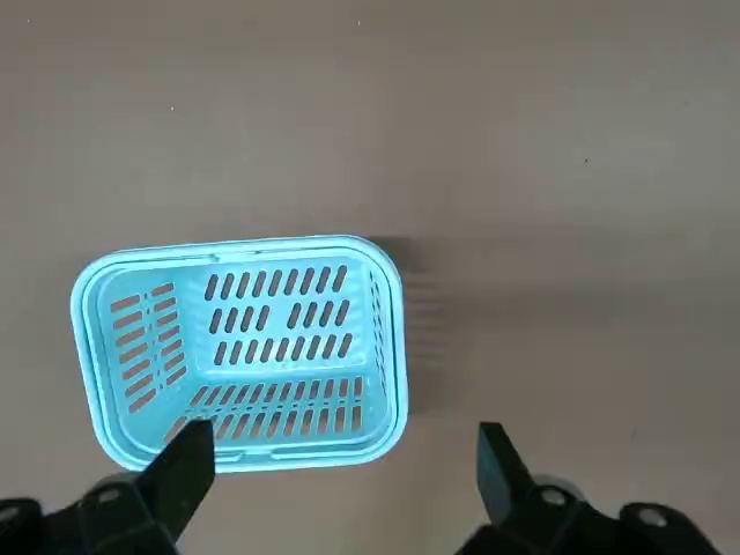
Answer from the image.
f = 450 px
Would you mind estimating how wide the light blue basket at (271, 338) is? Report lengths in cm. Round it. 32 centimeters
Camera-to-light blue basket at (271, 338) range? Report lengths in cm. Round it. 62 centimeters
